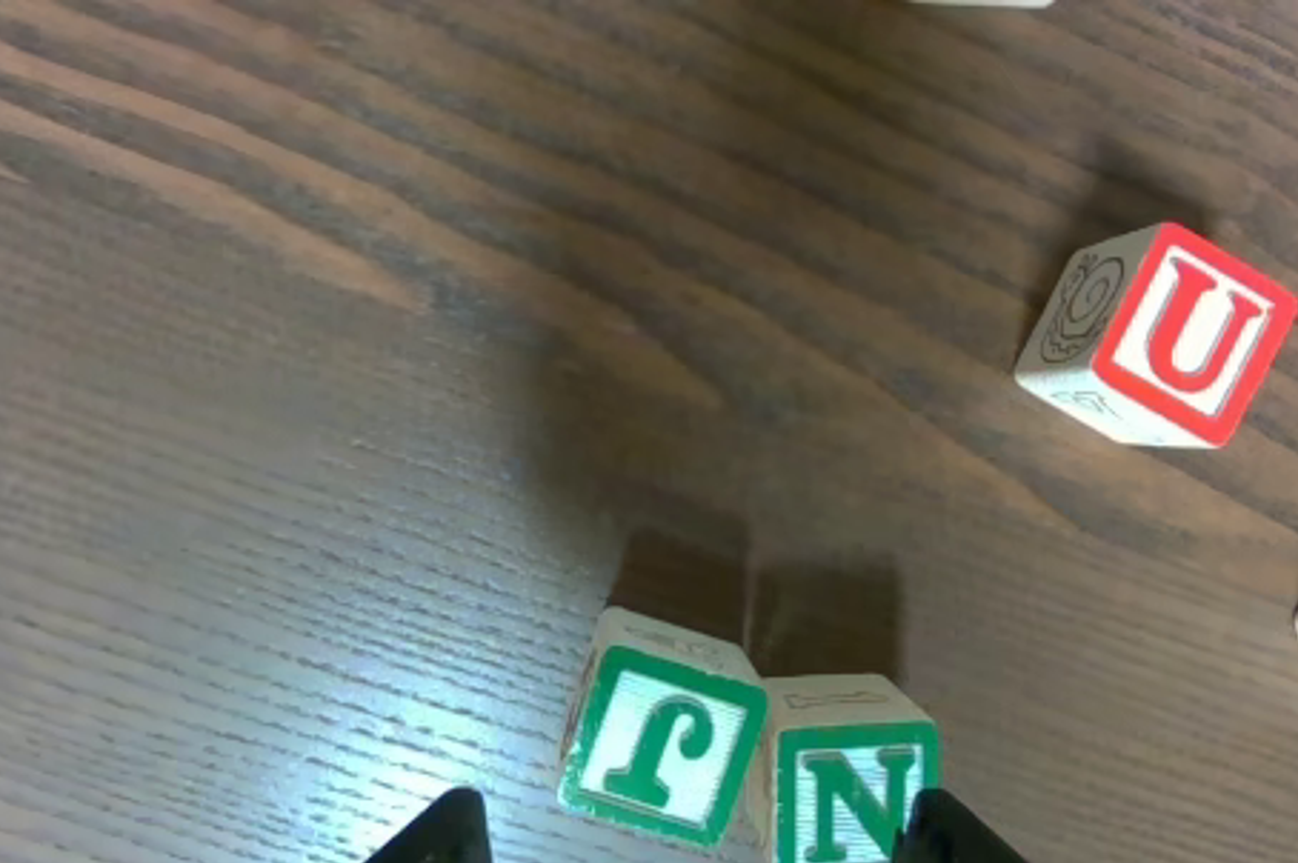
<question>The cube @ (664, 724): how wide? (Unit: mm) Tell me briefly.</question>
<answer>It measures about 31 mm.</answer>
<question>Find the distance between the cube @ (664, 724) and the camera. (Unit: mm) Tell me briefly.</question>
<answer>157 mm, roughly.</answer>
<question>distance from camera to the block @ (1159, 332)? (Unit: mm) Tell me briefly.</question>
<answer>About 160 mm.</answer>
